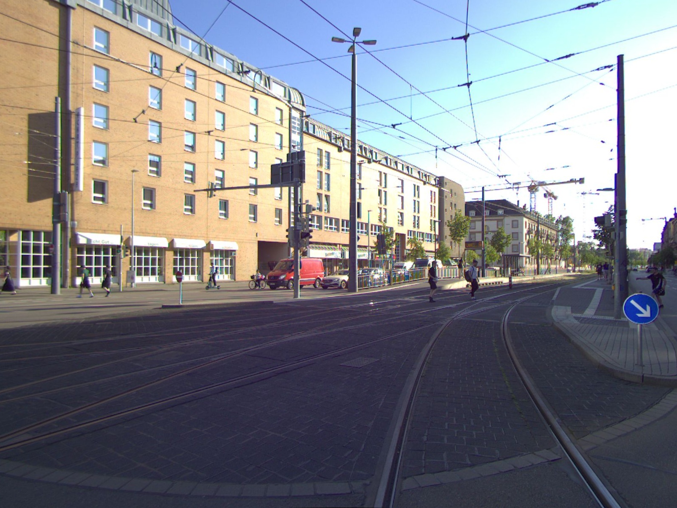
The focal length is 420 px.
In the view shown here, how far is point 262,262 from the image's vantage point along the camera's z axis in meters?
51.2

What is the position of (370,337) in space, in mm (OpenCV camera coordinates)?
(684, 1739, 9011)

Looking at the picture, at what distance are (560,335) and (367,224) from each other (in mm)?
54994

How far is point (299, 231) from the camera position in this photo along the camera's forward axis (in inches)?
785

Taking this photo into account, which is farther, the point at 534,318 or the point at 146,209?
the point at 146,209

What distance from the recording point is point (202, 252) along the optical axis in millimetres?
39163

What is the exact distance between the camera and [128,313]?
512 inches

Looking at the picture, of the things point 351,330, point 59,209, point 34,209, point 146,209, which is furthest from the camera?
point 146,209

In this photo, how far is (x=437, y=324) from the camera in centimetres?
1113

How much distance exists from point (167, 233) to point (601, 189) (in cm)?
3206

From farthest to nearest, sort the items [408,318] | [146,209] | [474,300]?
[146,209] → [474,300] → [408,318]

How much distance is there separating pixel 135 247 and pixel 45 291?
963 cm

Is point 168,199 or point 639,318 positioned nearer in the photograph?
point 639,318

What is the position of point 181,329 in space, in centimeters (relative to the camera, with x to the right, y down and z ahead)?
(-374, 173, 997)

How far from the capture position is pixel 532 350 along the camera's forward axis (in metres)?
7.68

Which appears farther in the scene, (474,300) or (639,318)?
(474,300)

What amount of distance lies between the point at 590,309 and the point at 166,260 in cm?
3210

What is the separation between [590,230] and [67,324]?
3310 cm

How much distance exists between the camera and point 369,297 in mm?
19547

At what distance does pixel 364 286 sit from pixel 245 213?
72.3 ft

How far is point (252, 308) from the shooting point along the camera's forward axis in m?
14.6

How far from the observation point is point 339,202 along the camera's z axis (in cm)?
5771

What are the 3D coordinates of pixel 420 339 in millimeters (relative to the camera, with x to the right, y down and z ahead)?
(1768, 1756, 8900)
